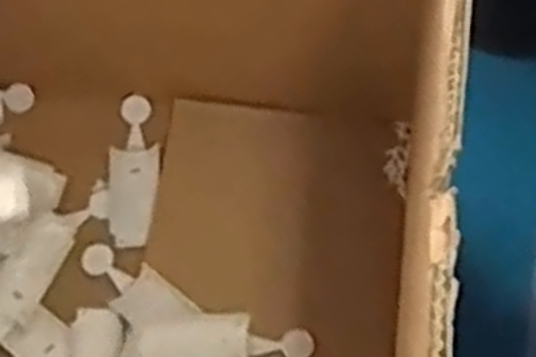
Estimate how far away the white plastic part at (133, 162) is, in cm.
84.4
